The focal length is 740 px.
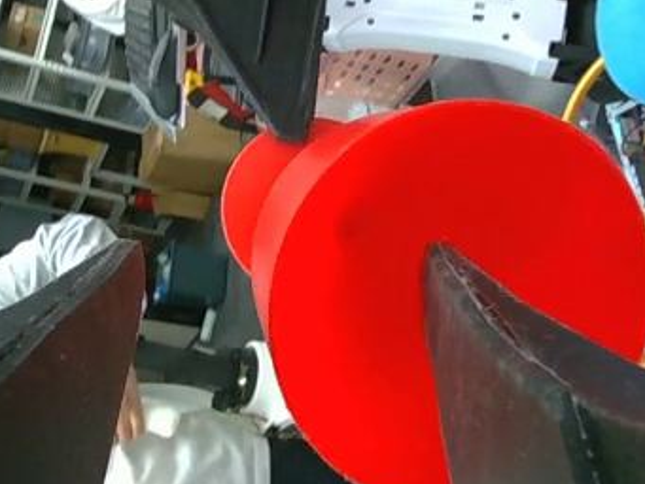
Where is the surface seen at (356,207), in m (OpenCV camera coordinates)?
(0.007, -0.007, 0.144)

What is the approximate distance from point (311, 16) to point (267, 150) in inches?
2.37

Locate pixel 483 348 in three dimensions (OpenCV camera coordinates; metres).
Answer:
(0.021, 0.014, 0.099)

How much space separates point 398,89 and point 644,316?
2.969ft

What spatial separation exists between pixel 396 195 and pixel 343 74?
86.8 centimetres

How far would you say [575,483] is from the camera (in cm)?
6.7

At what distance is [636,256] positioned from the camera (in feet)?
0.52

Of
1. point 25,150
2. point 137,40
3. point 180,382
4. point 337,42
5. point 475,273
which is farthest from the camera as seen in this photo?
point 25,150

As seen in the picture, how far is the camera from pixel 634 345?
6.30 inches

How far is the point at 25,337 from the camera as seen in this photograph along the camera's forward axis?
9.4 centimetres

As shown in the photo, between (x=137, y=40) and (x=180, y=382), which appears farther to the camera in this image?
(x=180, y=382)

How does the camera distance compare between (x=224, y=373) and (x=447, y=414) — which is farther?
(x=224, y=373)

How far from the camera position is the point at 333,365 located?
14.9 centimetres

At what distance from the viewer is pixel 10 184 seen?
4439 mm

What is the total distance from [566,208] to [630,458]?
0.10 m

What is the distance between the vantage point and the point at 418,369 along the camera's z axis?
154 mm

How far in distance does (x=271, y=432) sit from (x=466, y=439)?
1.10 metres

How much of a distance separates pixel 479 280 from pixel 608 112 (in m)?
0.66

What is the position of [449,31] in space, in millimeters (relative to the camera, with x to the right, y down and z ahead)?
(102, -169, 577)

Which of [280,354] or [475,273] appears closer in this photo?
[475,273]

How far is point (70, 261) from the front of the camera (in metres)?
1.06

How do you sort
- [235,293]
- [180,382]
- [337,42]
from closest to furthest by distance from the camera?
[337,42] < [180,382] < [235,293]

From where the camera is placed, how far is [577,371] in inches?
3.33
